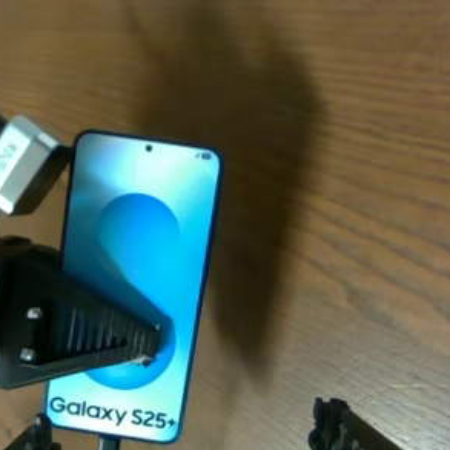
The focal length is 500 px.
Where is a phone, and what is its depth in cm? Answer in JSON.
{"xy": [142, 178], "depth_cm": 24.0}
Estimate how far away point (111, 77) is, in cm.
41.8
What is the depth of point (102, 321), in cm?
24.4
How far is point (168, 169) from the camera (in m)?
0.239
